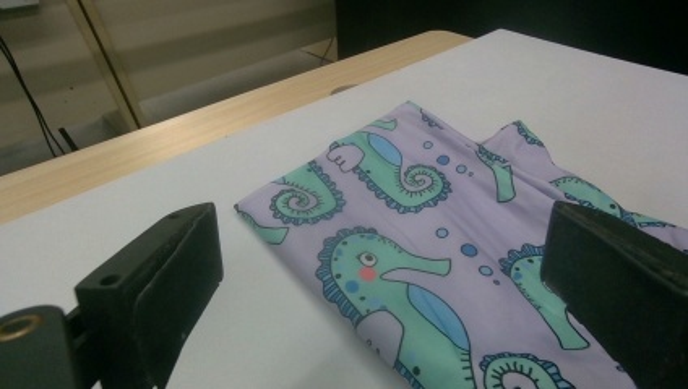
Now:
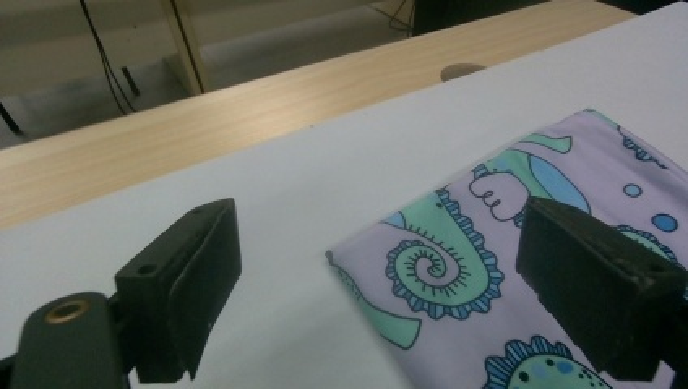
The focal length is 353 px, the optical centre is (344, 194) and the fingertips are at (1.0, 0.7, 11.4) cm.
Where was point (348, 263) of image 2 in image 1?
[247, 207]
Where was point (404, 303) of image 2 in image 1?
[279, 221]
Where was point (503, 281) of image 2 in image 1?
[345, 204]
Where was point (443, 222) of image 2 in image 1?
[311, 179]
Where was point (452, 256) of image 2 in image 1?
[314, 195]
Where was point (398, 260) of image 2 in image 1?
[278, 200]
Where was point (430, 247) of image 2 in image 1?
[300, 191]
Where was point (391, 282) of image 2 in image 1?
[273, 212]
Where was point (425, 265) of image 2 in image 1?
[295, 200]
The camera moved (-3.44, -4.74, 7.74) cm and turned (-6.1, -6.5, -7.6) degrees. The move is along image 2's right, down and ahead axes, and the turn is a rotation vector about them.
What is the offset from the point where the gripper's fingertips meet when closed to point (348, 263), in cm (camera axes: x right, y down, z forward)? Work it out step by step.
Same point in image 1: (247, 207)
Lens distortion: small
Without the rotation = (247, 207) rotated by (6.1, 6.5, 7.6) degrees = (290, 160)
Disparity in y = 160 − 263 = -103 px
Pixels from centre = 160 − 194 = -34 px
Depth = (focal length × move down − pixels from centre × move ahead) / disparity = (353 × (-4.74) − (-34) × 7.74) / (-103) = (-1673.22 − (-263.16)) / (-103) = -1410.06 / (-103) = 13.7 cm
Right of the camera = (x − centre x) × depth / focal length = (348 − 344) × 13.7 / 353 = 0.2 cm
Down from the camera = (y − centre y) × depth / focal length = (263 − 194) × 13.7 / 353 = 2.7 cm
Offset = (right, down, depth) − fingertips = (0.2, 2.7, 13.7) − (1.0, 0.7, 11.4) = (-0.8, 2.0, 2.3) cm
Between the fingers? no
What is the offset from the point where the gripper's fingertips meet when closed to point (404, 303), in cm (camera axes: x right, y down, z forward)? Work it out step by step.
Same point in image 1: (279, 221)
Lens distortion: small
Without the rotation = (279, 221) rotated by (6.1, 6.5, 7.6) degrees = (319, 177)
Disparity in y = 177 − 303 = -126 px
Pixels from centre = 177 − 194 = -17 px
Depth = (focal length × move down − pixels from centre × move ahead) / disparity = (353 × (-4.74) − (-17) × 7.74) / (-126) = (-1673.22 − (-131.58)) / (-126) = -1541.64 / (-126) = 12.2 cm
Right of the camera = (x − centre x) × depth / focal length = (404 − 344) × 12.2 / 353 = 2.1 cm
Down from the camera = (y − centre y) × depth / focal length = (303 − 194) × 12.2 / 353 = 3.8 cm
Offset = (right, down, depth) − fingertips = (2.1, 3.8, 12.2) − (1.0, 0.7, 11.4) = (1.1, 3.1, 0.8) cm
Between the fingers? no
